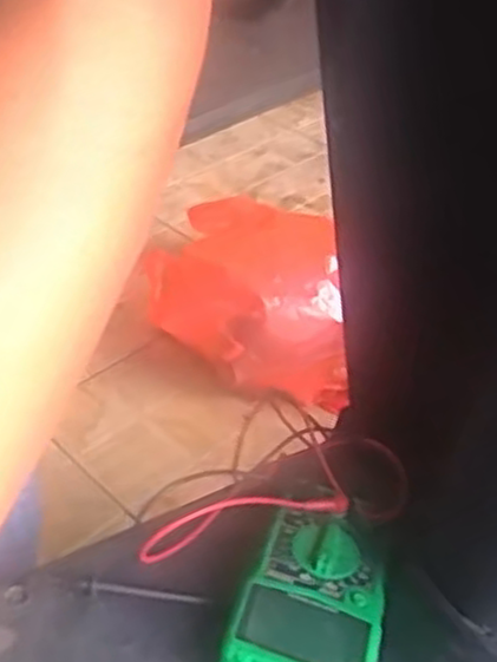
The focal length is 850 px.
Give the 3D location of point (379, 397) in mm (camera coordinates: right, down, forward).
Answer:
(80, 40, 523)

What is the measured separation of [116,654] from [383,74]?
340 mm

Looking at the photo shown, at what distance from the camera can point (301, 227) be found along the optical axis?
1.080 metres

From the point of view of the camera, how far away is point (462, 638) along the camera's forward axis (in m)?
0.448

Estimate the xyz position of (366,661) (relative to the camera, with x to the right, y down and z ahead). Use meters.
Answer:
(0.061, 0.171, 0.455)

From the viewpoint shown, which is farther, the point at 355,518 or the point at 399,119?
the point at 355,518

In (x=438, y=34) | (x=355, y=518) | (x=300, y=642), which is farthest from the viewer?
(x=355, y=518)

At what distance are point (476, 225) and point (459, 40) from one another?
9.1 centimetres

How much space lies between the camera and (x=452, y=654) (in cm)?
45.3

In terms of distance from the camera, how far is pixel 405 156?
0.451m

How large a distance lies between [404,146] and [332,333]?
0.606 meters

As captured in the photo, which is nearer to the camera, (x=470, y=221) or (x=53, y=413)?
(x=53, y=413)

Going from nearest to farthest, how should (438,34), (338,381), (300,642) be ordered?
(438,34) < (300,642) < (338,381)

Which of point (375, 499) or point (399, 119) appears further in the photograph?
point (375, 499)

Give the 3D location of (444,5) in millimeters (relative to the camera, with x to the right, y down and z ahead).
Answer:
(94, -157, 403)

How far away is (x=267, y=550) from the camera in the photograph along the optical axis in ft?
1.650

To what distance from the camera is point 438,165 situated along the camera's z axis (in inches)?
17.17

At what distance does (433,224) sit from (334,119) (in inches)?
3.38

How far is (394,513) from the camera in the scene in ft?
1.732

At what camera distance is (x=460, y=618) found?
1.475ft

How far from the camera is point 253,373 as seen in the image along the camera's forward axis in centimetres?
102.9

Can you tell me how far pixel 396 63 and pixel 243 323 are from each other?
62.0 centimetres

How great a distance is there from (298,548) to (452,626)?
0.099 m
